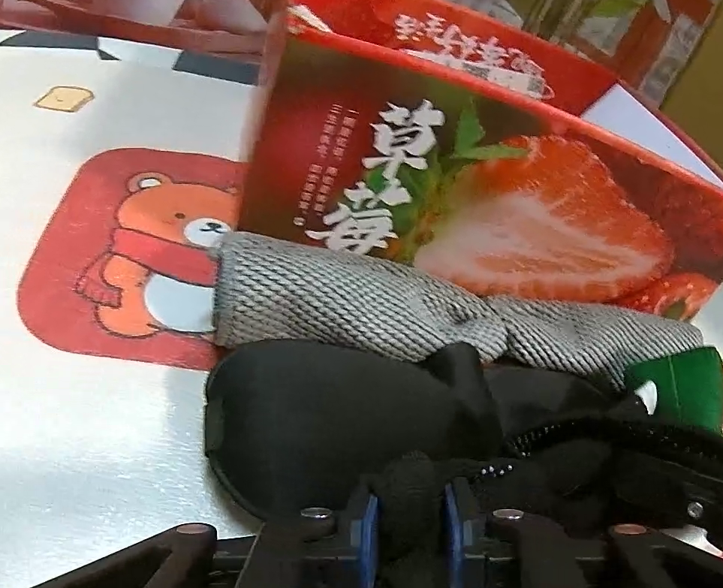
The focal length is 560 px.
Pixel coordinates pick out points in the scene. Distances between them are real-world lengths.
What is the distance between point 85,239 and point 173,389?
104 millimetres

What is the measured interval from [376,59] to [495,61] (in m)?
0.259

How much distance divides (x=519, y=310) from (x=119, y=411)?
0.658 feet

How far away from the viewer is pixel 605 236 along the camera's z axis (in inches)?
10.99

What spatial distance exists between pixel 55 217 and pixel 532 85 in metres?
0.376

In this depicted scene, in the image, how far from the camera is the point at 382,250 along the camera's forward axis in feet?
0.898

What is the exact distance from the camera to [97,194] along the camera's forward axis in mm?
293

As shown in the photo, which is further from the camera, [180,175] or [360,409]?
[180,175]

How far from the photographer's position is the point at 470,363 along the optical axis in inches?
9.72

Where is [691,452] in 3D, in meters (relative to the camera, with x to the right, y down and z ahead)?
(0.110, 0.051, 0.160)

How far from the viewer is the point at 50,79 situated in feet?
1.251

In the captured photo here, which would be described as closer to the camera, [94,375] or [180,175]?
[94,375]

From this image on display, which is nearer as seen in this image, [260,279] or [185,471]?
[185,471]

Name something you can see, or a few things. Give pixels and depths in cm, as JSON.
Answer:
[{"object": "black eye mask", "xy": [337, 397], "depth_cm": 20.5}, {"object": "red strawberry box", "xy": [495, 209], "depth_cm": 26.3}, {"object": "black knitted glove", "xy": [420, 502], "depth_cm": 13.7}, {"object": "grey knitted cloth", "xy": [359, 300], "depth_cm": 23.7}]

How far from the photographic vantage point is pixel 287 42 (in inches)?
7.92

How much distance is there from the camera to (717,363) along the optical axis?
248 millimetres

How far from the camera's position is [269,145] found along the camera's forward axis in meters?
0.231

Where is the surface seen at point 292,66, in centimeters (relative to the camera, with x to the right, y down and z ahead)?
(-2.8, -9.0, 20.8)
